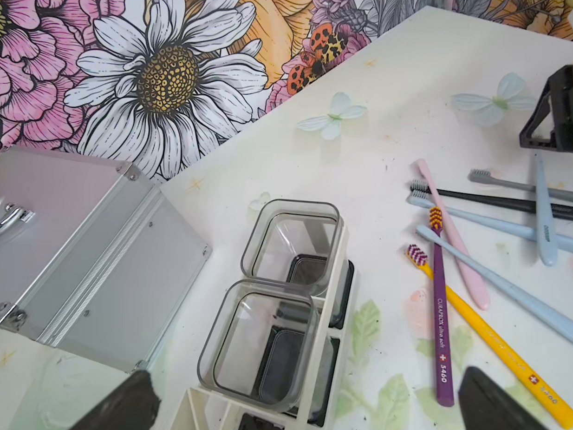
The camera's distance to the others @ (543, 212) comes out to 0.327 m.
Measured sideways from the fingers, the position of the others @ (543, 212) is 0.246 m to the right.
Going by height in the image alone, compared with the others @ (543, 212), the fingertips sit lower.
